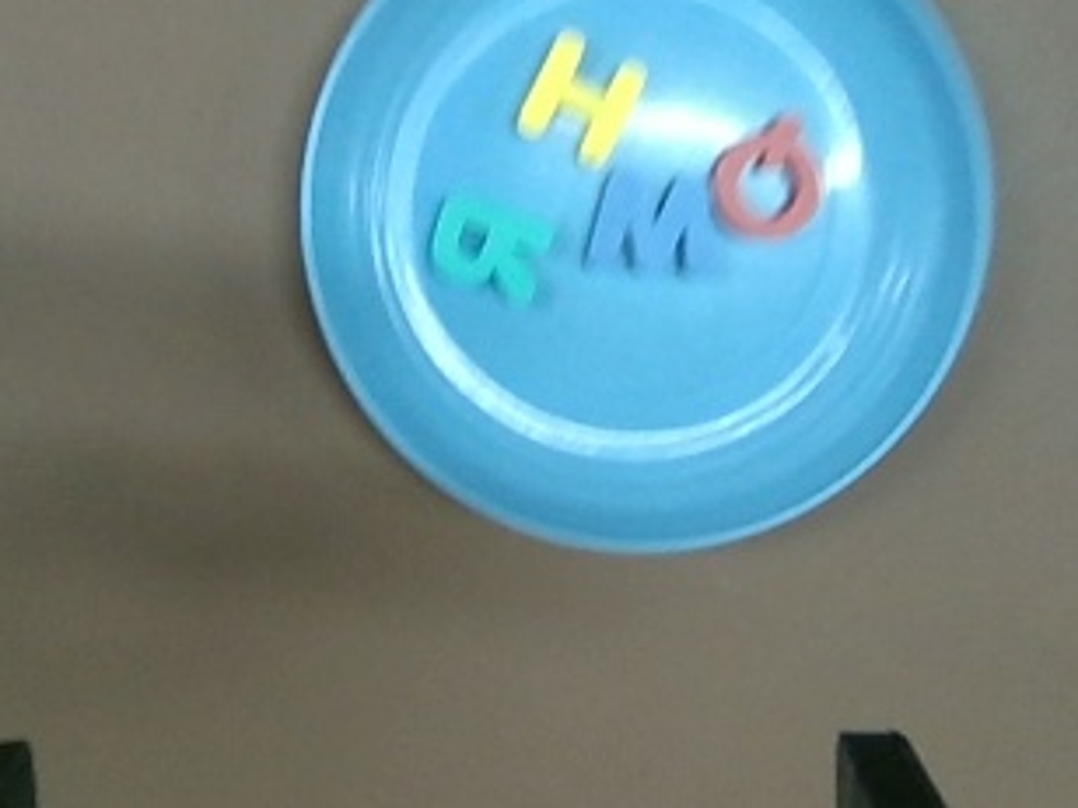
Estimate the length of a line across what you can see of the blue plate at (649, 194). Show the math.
Physical size ≈ 19.7 cm
Opposite edges: (302, 204), (988, 204)
Size in the image = 988 - 302 = 686 px
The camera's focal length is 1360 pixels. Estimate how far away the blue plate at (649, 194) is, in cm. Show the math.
Depth = focal length * physical size / size in the image = 1360 * 19.7 / 686 = 39.1 cm
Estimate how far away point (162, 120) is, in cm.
41.2
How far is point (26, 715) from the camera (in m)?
0.42
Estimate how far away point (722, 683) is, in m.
0.42
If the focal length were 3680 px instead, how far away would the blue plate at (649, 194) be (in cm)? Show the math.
Depth = focal length * physical size / size in the image = 3680 * 19.7 / 686 = 105.7 cm
